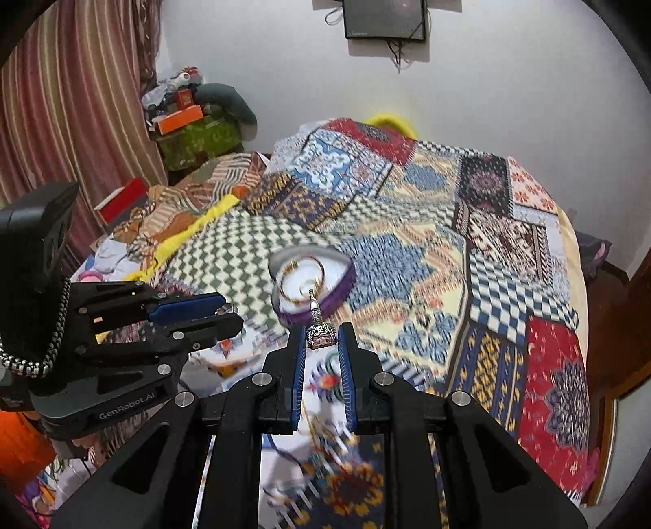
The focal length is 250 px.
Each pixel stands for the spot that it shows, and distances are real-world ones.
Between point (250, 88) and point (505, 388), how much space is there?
1819 mm

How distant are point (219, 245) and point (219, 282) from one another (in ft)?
0.225

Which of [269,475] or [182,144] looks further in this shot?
[182,144]

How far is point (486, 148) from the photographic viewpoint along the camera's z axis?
0.984 m

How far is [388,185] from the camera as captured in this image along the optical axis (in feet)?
1.731

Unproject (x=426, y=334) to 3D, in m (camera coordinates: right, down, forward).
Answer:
(0.100, 0.059, 0.209)

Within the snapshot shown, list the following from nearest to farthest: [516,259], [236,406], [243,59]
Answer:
[236,406] < [516,259] < [243,59]

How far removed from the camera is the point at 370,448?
0.143 metres

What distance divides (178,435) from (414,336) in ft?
0.667

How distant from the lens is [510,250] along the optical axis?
0.345m

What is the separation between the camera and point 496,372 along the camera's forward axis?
0.179m

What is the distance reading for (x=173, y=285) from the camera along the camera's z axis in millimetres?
341

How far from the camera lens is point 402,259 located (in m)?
0.303

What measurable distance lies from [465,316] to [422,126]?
1248 mm

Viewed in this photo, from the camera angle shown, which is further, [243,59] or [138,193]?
[243,59]

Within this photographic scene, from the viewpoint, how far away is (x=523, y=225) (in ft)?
1.318

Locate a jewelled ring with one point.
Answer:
(320, 335)

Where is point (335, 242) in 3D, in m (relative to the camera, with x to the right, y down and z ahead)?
(0.025, -0.037, 0.351)
